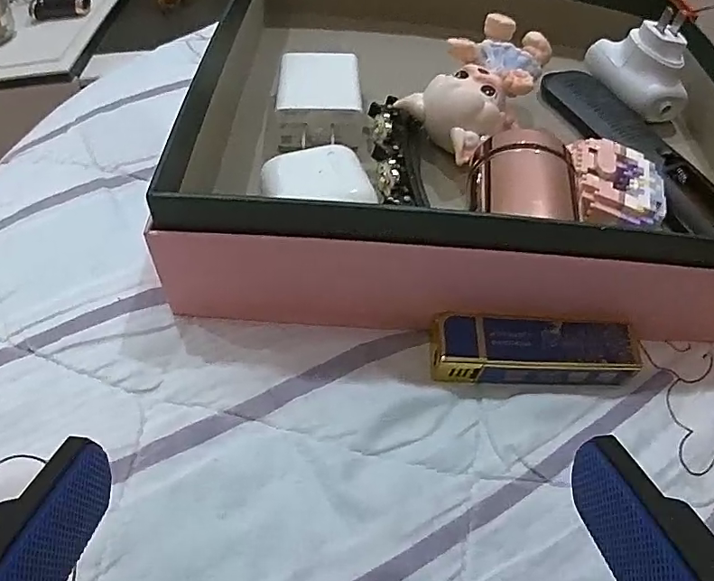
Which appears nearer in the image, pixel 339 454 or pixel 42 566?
pixel 42 566

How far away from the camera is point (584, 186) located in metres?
0.222

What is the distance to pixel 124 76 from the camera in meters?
0.289

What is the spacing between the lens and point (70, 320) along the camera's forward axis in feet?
0.626

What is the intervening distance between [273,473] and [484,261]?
0.093m

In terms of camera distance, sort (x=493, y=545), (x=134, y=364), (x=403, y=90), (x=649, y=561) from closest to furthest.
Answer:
(x=649, y=561) → (x=493, y=545) → (x=134, y=364) → (x=403, y=90)

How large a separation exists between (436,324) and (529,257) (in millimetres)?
42

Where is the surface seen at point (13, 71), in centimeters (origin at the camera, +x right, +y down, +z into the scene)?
(-59.5, -38.0, 78.1)

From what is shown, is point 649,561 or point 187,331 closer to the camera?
point 649,561

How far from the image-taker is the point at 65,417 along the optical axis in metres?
0.168

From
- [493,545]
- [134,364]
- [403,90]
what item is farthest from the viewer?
[403,90]

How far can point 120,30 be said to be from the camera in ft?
2.993

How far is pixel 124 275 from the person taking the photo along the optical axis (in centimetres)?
20.6

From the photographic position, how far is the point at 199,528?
0.502 ft

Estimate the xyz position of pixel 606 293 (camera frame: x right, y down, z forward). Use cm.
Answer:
(8.8, 0.1, 18.3)

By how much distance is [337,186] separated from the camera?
0.211 meters

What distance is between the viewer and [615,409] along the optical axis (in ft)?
0.621

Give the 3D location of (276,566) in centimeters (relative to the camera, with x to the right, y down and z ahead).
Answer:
(-2.3, 8.1, 14.9)

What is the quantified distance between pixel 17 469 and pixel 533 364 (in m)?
0.180

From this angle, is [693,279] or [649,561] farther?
[693,279]

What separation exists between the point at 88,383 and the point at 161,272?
48mm

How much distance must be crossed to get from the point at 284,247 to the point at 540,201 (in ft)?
0.303

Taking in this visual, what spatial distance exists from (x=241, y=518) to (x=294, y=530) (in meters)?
0.017
